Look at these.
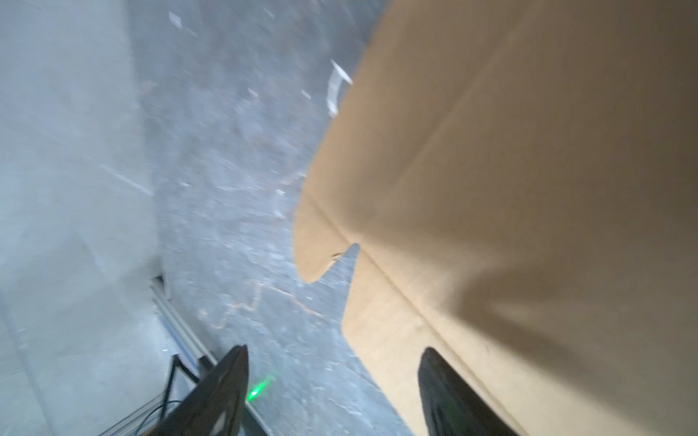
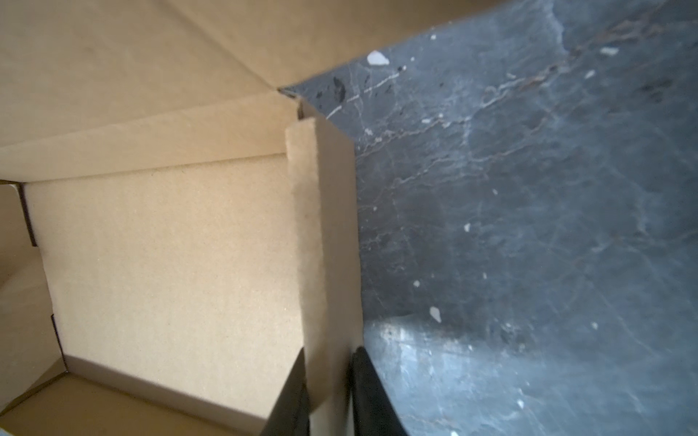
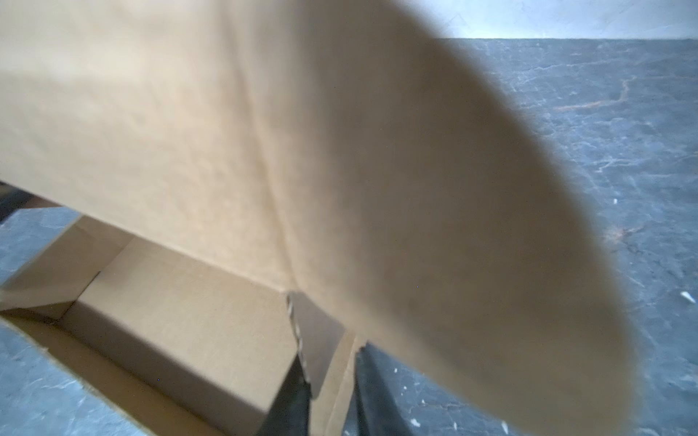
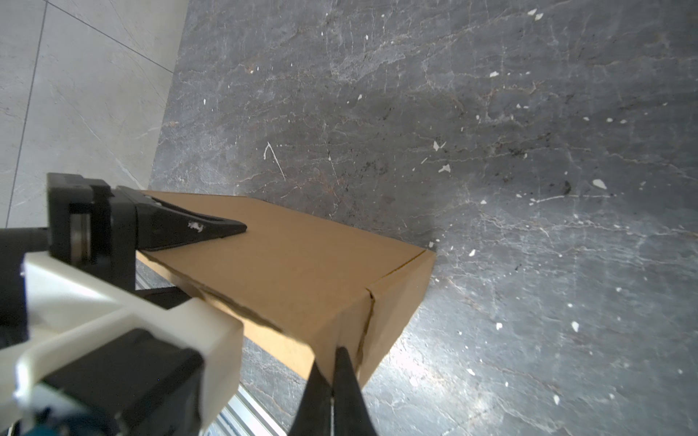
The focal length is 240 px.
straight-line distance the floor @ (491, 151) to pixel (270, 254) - 22 centimeters
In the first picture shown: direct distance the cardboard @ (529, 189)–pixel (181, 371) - 46 centimeters
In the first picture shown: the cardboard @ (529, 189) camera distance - 9 centimeters
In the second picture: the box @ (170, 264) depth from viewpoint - 15 centimeters
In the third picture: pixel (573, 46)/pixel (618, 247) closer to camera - pixel (618, 247)
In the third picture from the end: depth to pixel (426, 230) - 11 centimeters
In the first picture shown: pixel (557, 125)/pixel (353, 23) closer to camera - pixel (557, 125)
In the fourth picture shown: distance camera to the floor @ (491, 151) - 23 centimeters
